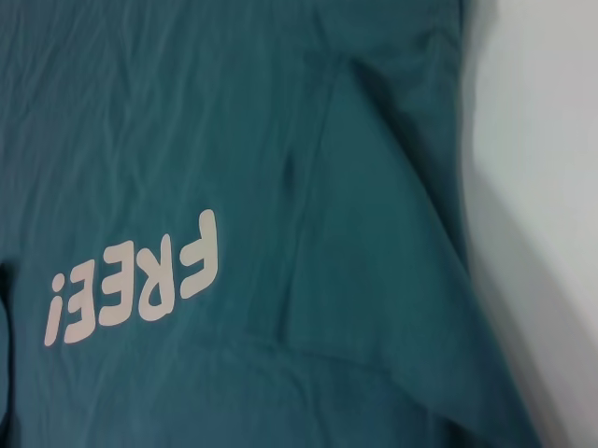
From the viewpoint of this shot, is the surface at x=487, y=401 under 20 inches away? yes
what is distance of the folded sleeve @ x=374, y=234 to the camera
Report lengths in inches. 9.9 inches
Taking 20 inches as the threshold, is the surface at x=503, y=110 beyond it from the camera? no
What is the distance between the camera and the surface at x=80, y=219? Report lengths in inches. 16.5 inches
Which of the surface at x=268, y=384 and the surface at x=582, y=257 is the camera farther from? the surface at x=268, y=384
